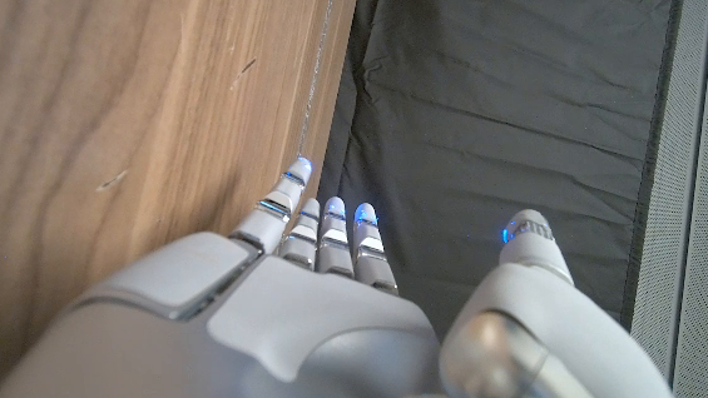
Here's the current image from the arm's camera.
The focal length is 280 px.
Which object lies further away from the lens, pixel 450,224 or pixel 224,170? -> pixel 450,224
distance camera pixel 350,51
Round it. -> roughly 0.67 m
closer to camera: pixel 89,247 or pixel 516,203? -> pixel 89,247
